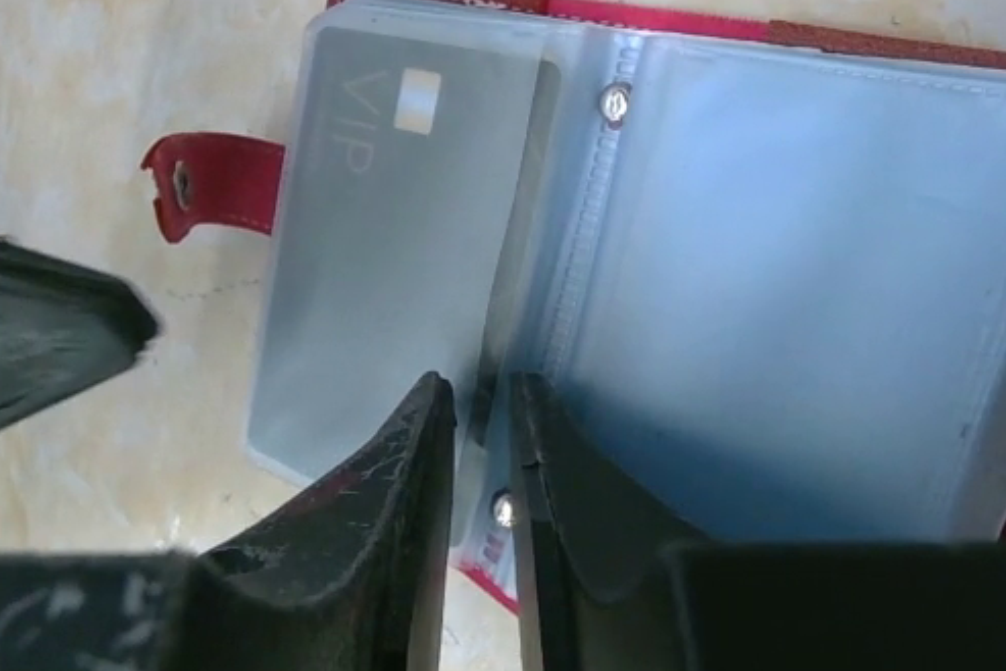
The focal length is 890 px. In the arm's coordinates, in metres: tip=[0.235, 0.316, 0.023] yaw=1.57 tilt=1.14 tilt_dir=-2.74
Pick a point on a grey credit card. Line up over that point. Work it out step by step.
Grey credit card: pixel (403, 170)
Going straight down, the gripper lands at: (484, 388)
Gap right in the picture ≈ -0.016 m
Gap up in the picture ≈ 0.039 m
Picture right, in the arm's axes = (cos(yaw), sin(yaw)) = (cos(1.57), sin(1.57)) = (0.001, 1.000)
Picture up, in the arm's axes = (-sin(yaw), cos(yaw)) = (-1.000, 0.001)
Move = gap right × picture right + gap up × picture up = -0.016 × (0.001, 1.000) + 0.039 × (-1.000, 0.001) = (-0.039, -0.016) m
Goal = tip + move = (0.235, 0.316) + (-0.039, -0.016) = (0.196, 0.300) m
Length of the move = √((-0.039)² + (-0.016)²) = 0.042 m
Lined up before moving (within 0.02 m)? 0.042 ≥ 0.02, so no
